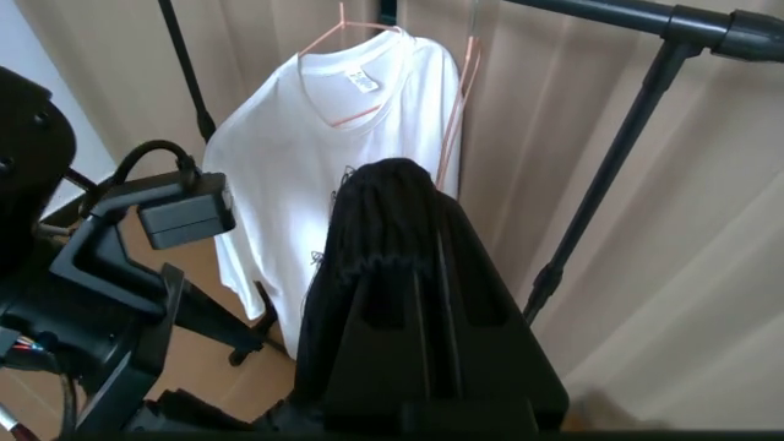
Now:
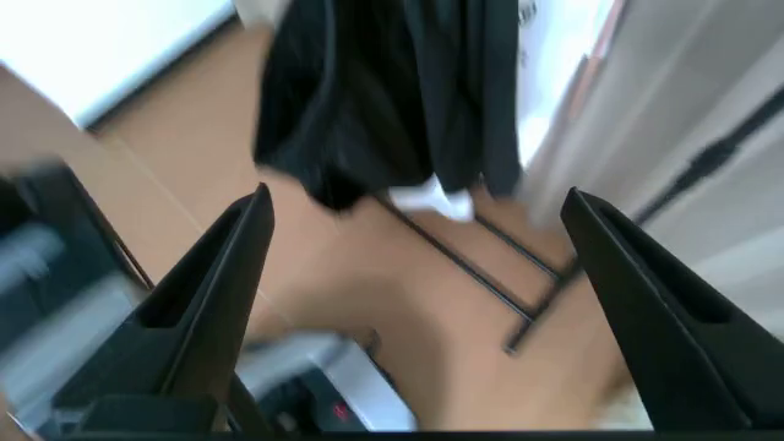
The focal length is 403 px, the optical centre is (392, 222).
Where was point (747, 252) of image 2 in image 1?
[610, 352]
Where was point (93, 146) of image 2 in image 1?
out of view
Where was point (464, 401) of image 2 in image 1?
out of view
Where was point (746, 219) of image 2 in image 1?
[599, 323]
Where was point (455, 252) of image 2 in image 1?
hidden
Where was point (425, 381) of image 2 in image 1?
out of view
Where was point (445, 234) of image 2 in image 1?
hidden
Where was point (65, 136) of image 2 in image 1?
out of view
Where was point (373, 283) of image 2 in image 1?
out of view
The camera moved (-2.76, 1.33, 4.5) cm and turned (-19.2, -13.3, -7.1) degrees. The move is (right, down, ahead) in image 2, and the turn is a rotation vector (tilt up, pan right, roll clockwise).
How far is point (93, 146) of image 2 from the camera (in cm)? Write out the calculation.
Match in image 1: out of view, so can't triangulate
Estimated depth ≈ 166.3 cm
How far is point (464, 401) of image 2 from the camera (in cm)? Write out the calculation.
Match in image 1: out of view, so can't triangulate
Estimated depth ≈ 113.1 cm
